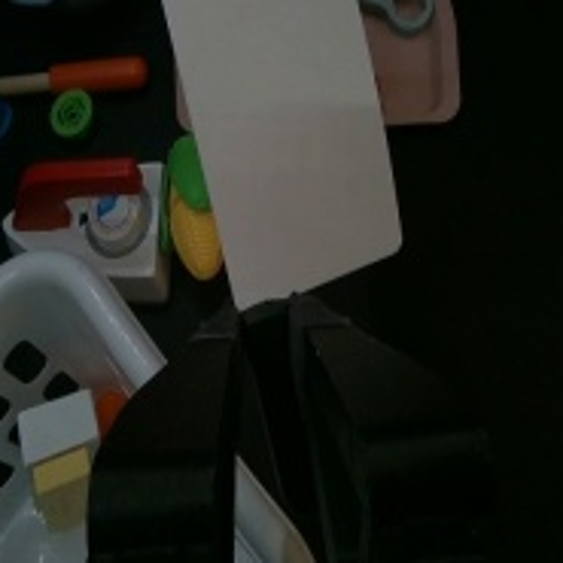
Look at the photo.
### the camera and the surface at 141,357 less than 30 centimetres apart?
yes

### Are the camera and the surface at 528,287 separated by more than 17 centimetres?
yes

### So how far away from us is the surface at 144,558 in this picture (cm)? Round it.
7 centimetres

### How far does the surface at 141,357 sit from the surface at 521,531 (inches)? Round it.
9 inches

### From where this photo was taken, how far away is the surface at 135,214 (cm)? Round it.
30 centimetres

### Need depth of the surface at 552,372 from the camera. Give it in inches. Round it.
12 inches

